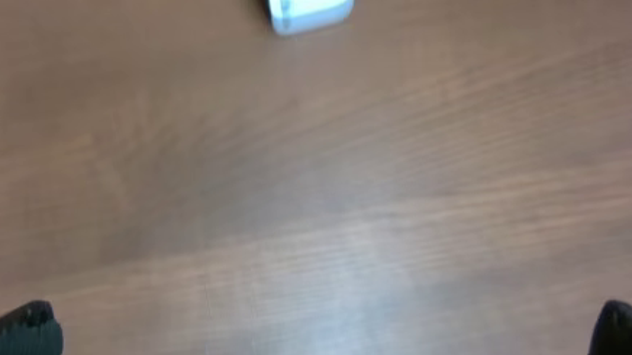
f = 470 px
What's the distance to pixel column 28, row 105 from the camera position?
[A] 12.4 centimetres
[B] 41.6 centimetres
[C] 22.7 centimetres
B
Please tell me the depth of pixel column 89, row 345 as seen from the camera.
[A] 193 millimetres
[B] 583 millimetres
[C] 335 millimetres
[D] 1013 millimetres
C
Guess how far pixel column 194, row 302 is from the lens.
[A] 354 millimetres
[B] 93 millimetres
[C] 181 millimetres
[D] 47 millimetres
A
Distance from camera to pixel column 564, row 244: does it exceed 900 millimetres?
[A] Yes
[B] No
B
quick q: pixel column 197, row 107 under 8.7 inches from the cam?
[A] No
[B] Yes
A
